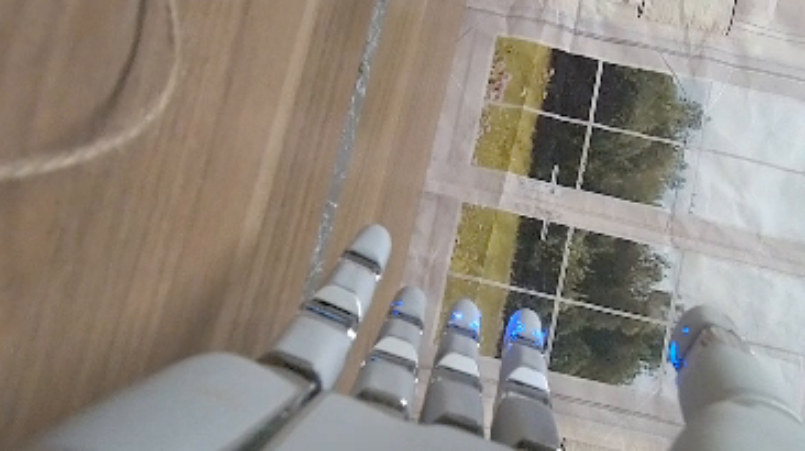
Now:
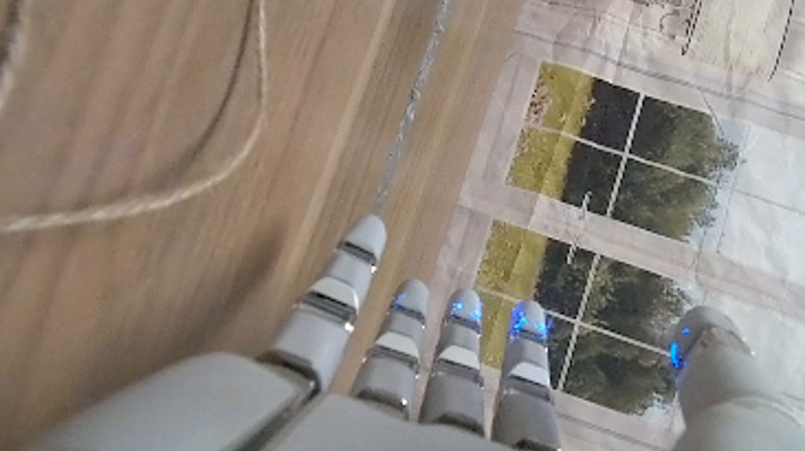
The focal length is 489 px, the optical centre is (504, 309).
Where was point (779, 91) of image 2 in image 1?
[737, 45]
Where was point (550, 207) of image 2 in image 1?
[519, 185]
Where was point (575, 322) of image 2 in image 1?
[555, 298]
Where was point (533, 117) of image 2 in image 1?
[493, 94]
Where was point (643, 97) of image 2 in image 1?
[602, 64]
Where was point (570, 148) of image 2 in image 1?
[534, 122]
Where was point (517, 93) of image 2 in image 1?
[475, 71]
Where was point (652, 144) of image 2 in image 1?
[615, 110]
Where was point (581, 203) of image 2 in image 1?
[550, 177]
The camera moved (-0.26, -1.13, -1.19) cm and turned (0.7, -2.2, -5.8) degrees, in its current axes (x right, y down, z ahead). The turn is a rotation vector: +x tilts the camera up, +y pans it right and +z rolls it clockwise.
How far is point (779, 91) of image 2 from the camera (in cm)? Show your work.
Match in image 1: (737, 45)
Lens distortion: small, but non-square pixels can throw off triangulation
Estimated depth ≈ 58.2 cm
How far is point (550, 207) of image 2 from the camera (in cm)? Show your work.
Match in image 1: (519, 185)
Lens distortion: small, but non-square pixels can throw off triangulation
Estimated depth ≈ 57.1 cm
